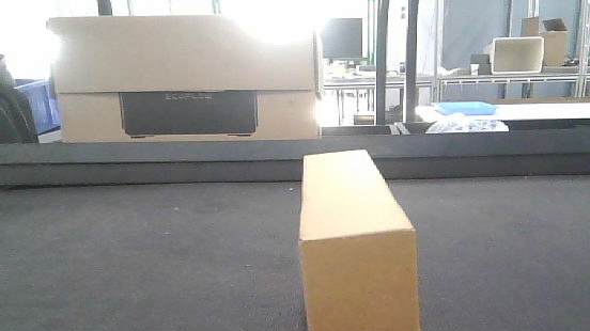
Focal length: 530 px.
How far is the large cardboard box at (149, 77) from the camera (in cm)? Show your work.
Actual size: about 47.0 cm
Edges: (51, 79), (317, 76)
Size in the image = sqrt((317 - 51)^2 + (79 - 76)^2) = 266 px
Depth = focal length * actual size / size in the image = 530 * 47.0 / 266 = 93.6 cm
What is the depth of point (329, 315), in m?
0.22
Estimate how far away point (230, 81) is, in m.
0.94
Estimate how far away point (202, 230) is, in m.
0.73
